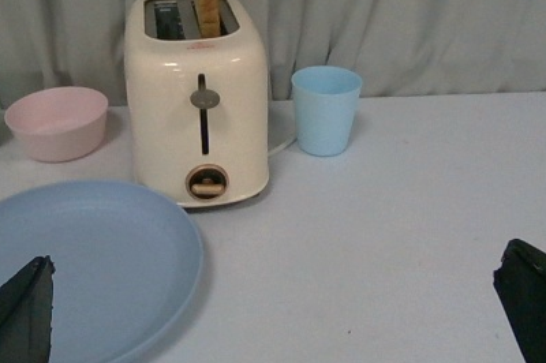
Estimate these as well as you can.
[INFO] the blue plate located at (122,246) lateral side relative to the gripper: left
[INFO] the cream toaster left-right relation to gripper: left
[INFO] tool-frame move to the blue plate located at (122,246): 88 mm left, then 261 mm down, then 300 mm forward
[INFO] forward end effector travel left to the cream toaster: 341 mm
